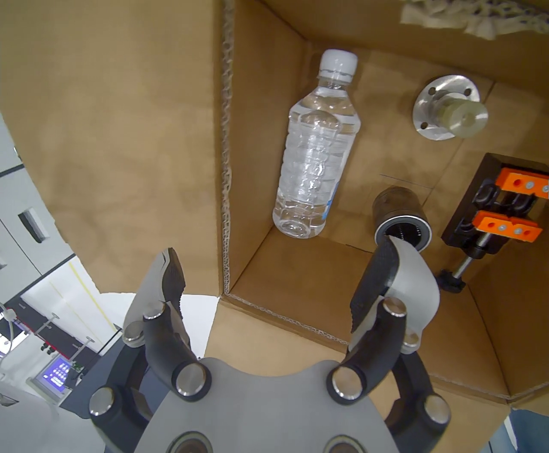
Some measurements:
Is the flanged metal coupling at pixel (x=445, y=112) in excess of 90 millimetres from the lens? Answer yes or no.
yes
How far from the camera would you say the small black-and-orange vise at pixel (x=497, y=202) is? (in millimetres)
191 millimetres
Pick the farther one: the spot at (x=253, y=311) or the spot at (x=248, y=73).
the spot at (x=253, y=311)
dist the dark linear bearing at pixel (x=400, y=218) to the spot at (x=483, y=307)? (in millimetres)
168 millimetres
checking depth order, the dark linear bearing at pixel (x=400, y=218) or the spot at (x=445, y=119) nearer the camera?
the spot at (x=445, y=119)
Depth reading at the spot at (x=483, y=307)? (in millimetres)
238 millimetres
